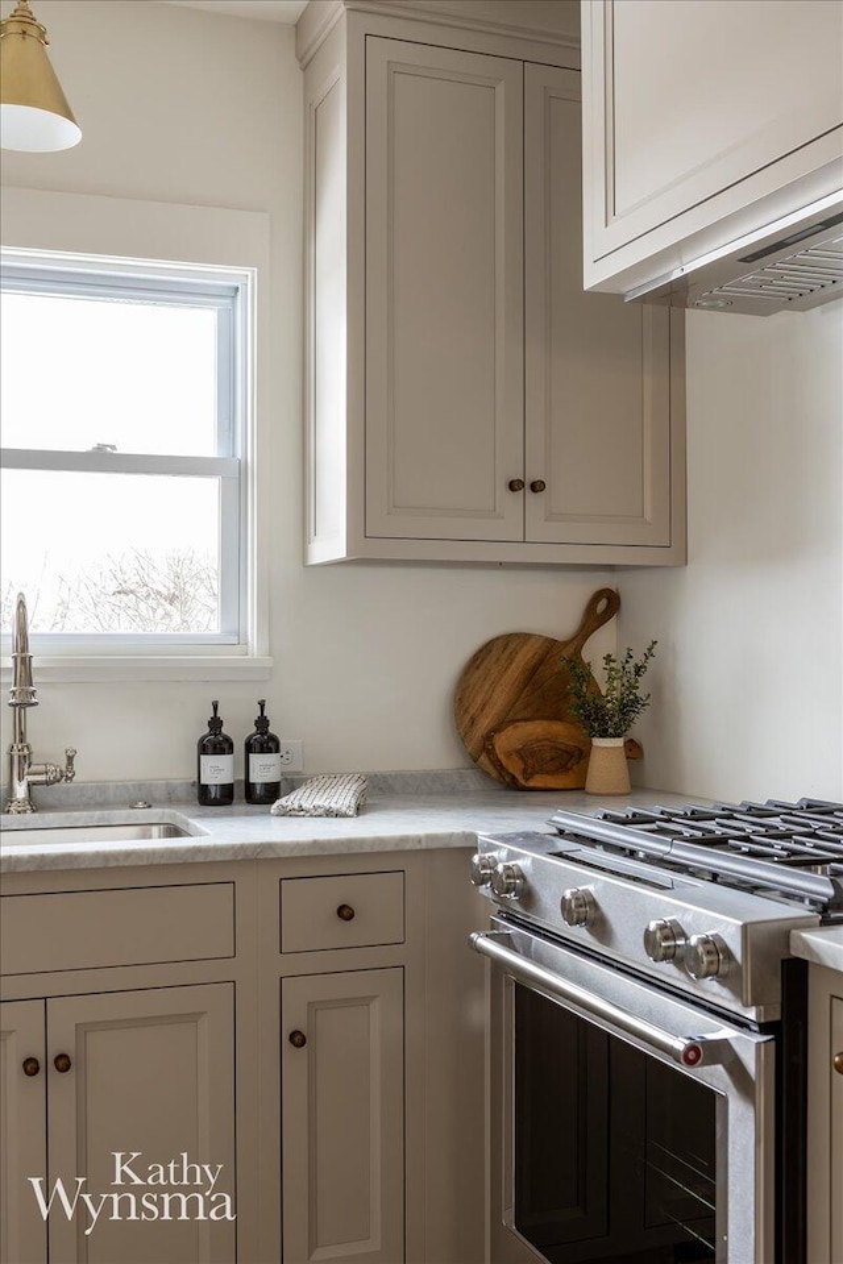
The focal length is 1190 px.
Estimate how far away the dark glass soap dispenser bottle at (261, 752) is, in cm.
249.8
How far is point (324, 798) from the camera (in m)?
2.316
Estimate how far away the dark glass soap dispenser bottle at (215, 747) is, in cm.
249.2
